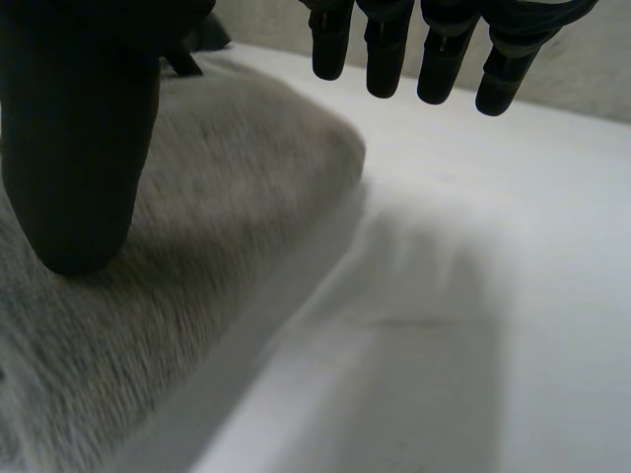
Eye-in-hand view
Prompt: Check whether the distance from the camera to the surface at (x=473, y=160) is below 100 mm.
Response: No.

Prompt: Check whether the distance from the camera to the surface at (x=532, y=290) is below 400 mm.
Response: Yes.

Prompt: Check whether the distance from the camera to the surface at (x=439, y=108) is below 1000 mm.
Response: Yes.

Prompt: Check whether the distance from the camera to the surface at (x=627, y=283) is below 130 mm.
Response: No.

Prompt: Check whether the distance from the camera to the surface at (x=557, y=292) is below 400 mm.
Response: Yes.

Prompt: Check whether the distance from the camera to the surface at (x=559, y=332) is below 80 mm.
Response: No.

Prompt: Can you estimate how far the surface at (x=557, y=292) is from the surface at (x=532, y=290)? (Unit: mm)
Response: 13 mm.

